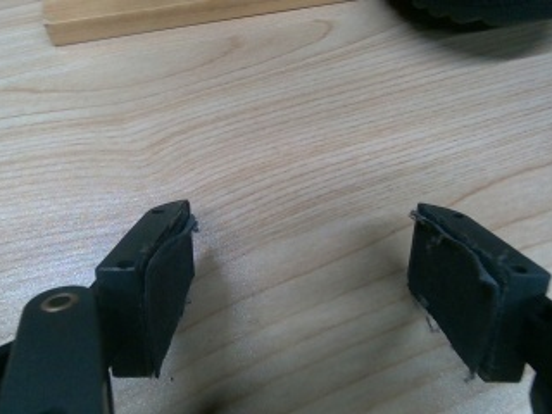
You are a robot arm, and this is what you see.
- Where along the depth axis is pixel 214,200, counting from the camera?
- 12.2 cm
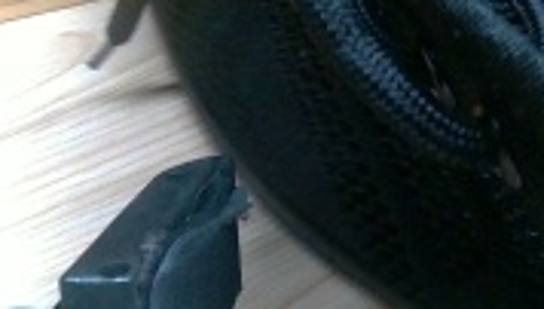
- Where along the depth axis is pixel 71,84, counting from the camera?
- 19.0 cm
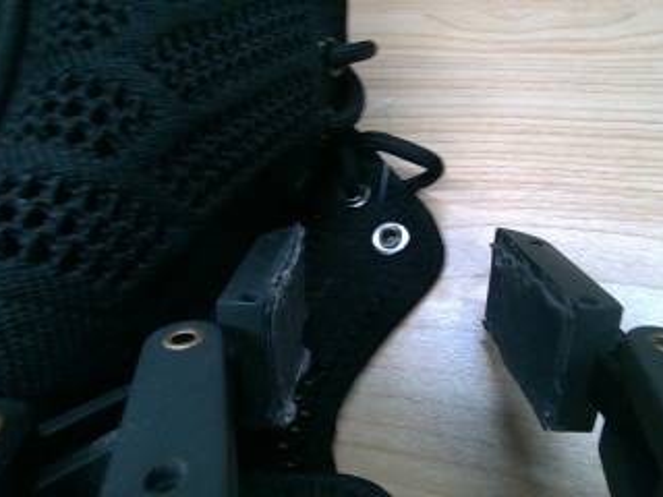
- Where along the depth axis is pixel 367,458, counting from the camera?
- 10.8 cm
